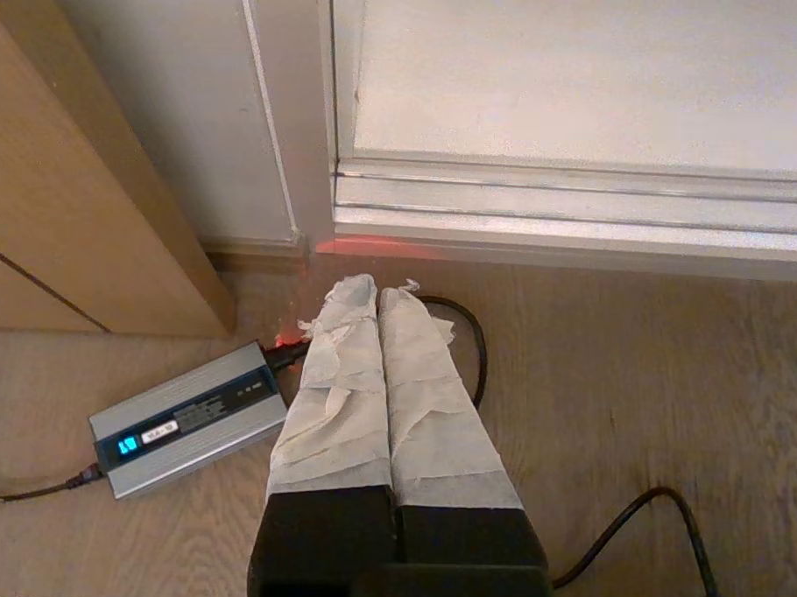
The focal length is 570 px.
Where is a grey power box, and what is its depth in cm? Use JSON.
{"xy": [208, 412], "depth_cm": 66.8}
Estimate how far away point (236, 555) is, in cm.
66.8
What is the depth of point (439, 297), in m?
0.747
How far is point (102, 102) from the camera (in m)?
0.341
